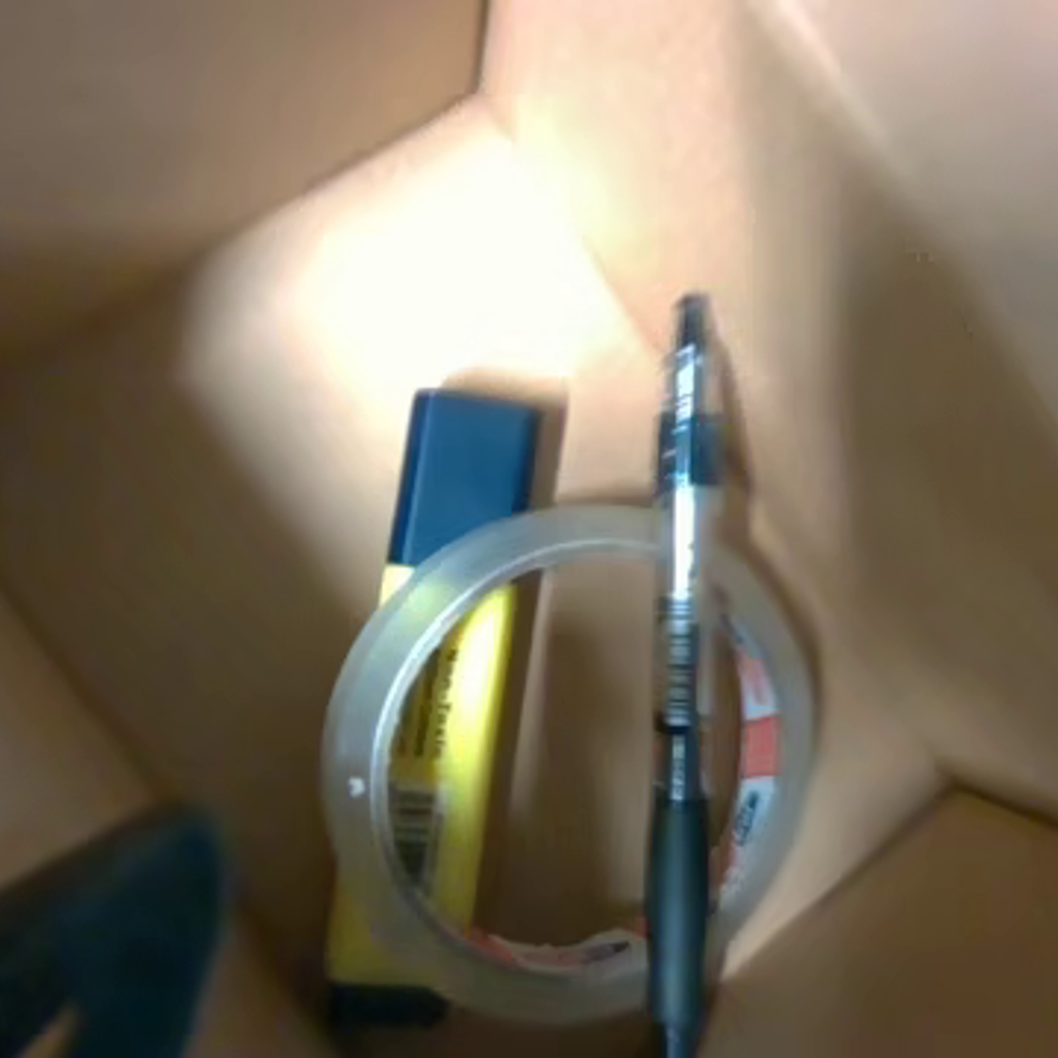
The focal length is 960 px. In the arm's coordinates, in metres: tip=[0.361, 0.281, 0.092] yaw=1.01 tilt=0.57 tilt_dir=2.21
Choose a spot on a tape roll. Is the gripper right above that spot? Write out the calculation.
Tape roll: at (524, 983)
Going straight down, the gripper lands at: (529, 744)
Offset right in the image ≈ -0.002 m
Offset up in the image ≈ -0.040 m
Image right, in the arm's axes = (cos(yaw), sin(yaw)) = (cos(1.01), sin(1.01)) = (0.532, 0.847)
Image up, in the arm's axes = (-sin(yaw), cos(yaw)) = (-0.847, 0.532)
Move = offset right × image right + offset up × image up = -0.002 × (0.532, 0.847) + (-0.040) × (-0.847, 0.532) = (0.033, -0.023) m
Target = tip + move = (0.361, 0.281) + (0.033, -0.023) = (0.394, 0.258) m
Distance to move = √(0.033² + (-0.023)²) = 0.040 m
Lined up (within 0.02 m)? 0.040 ≥ 0.02, so no
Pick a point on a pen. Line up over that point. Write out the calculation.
Pen: at (683, 841)
Going straight down, the gripper lands at: (529, 744)
Offset right in the image ≈ 0.026 m
Offset up in the image ≈ -0.015 m
Image right, in the arm's axes = (cos(yaw), sin(yaw)) = (cos(1.01), sin(1.01)) = (0.532, 0.847)
Image up, in the arm's axes = (-sin(yaw), cos(yaw)) = (-0.847, 0.532)
Move = offset right × image right + offset up × image up = 0.026 × (0.532, 0.847) + (-0.015) × (-0.847, 0.532) = (0.027, 0.014) m
Target = tip + move = (0.361, 0.281) + (0.027, 0.014) = (0.388, 0.295) m
Distance to move = √(0.027² + 0.014²) = 0.030 m
Lined up already (within 0.02 m)? 0.030 ≥ 0.02, so no
